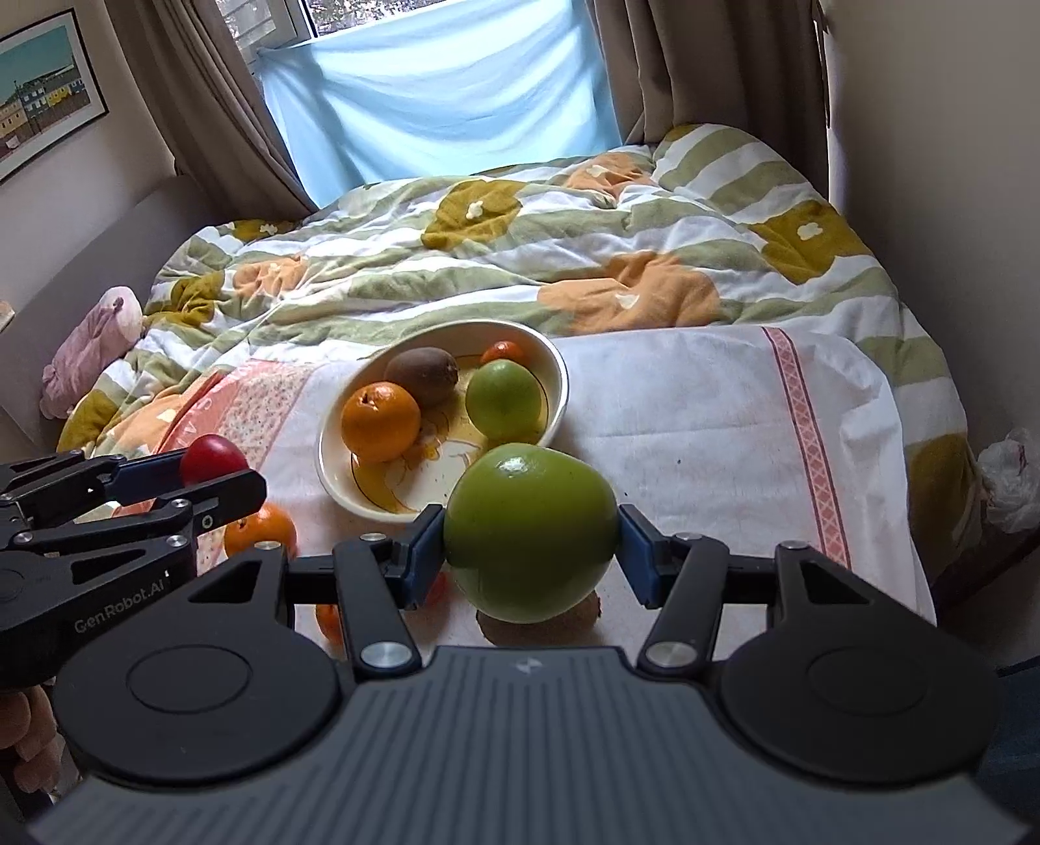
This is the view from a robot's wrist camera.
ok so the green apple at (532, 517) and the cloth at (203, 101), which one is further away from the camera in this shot the cloth
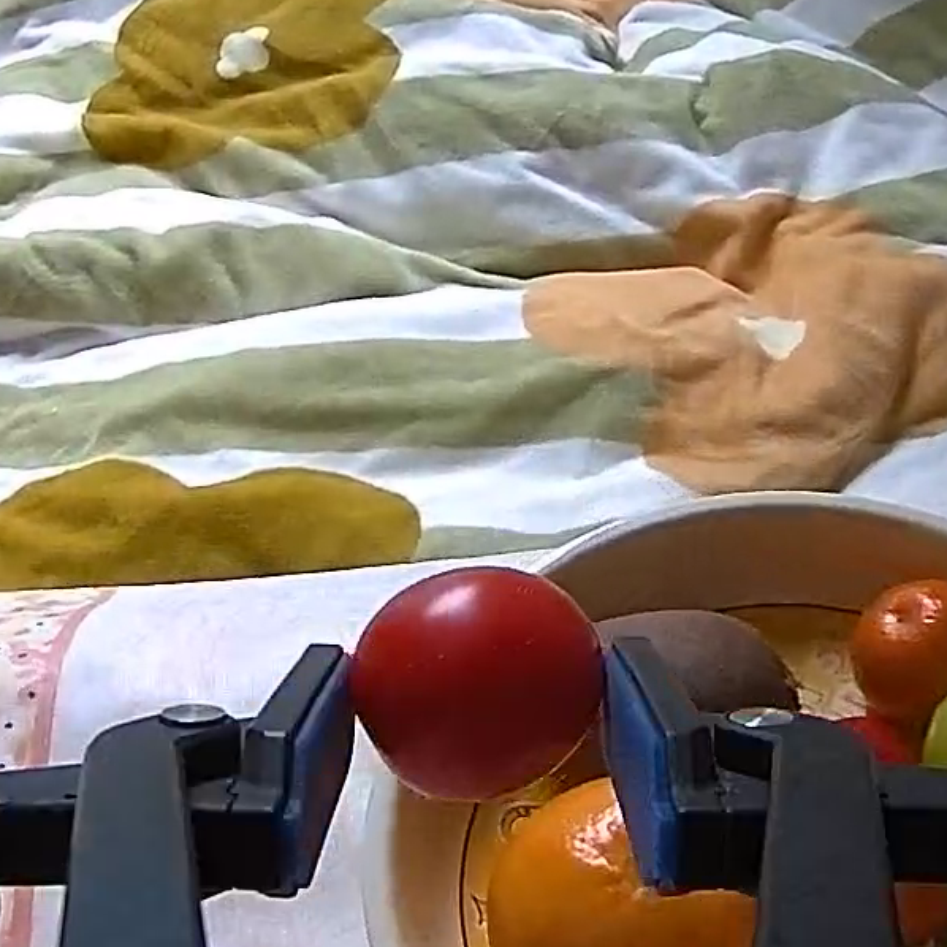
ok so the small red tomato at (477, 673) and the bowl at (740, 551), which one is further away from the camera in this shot the bowl
